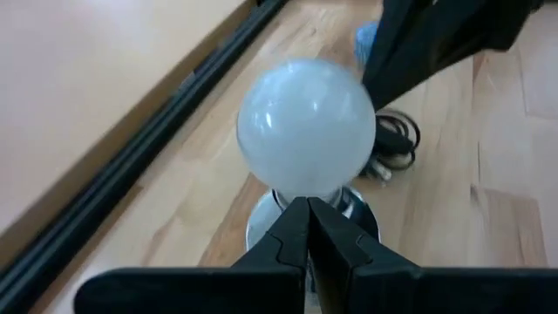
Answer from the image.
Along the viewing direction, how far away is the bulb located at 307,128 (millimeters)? The depth is 112 millimeters.
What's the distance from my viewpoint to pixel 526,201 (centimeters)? Pixel 526,201 sits about 21.6 centimeters away.
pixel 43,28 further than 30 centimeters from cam Yes
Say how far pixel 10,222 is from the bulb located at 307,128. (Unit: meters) 0.296 meters
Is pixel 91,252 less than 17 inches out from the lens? Yes
